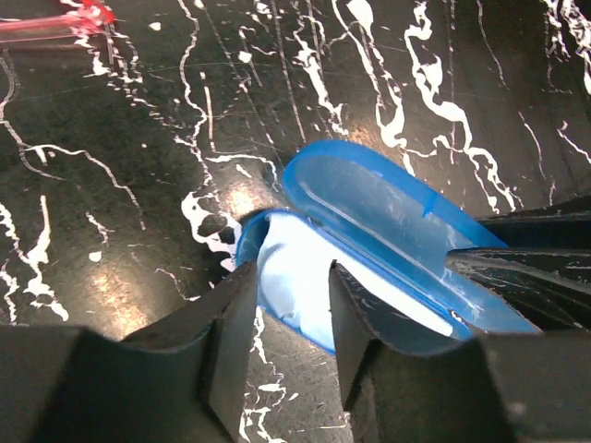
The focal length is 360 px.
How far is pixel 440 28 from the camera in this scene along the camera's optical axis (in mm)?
236

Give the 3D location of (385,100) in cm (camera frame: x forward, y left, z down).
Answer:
(22.8, -5.6, -7.9)

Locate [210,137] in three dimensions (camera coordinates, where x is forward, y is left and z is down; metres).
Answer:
(0.200, 0.048, -0.049)

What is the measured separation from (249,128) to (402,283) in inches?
4.98

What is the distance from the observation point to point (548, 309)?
5.85 inches

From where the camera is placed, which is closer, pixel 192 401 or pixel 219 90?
pixel 192 401

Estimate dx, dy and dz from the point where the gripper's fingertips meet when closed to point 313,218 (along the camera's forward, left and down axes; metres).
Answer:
(0.048, -0.011, -0.023)

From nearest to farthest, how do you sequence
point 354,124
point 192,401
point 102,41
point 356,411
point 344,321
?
point 192,401, point 356,411, point 344,321, point 102,41, point 354,124

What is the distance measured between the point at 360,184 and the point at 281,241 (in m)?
0.057

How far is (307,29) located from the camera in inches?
8.35

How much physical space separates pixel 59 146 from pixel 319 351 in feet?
0.608

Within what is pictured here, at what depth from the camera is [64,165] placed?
0.597ft

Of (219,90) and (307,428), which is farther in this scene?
(307,428)

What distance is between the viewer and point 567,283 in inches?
4.87

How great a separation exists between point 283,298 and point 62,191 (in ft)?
0.417

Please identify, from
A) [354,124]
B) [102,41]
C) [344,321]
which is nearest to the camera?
[344,321]

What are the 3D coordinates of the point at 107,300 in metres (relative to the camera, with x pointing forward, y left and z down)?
(0.191, 0.101, 0.040)

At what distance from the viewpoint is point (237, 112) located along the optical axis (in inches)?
8.02

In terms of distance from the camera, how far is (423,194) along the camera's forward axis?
15.7 centimetres

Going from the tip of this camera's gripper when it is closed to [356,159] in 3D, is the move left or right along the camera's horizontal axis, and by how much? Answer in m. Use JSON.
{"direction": "right", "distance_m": 0.028}

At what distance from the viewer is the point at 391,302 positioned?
21.2cm

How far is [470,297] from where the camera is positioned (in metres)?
0.199

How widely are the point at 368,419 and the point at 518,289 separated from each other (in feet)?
0.373

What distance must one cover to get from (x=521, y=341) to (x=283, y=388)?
21.0cm

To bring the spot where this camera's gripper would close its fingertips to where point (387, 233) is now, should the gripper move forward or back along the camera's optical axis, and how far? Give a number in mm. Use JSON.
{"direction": "forward", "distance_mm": 38}

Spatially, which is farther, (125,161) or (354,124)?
(354,124)

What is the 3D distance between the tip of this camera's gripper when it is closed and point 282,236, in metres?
0.048
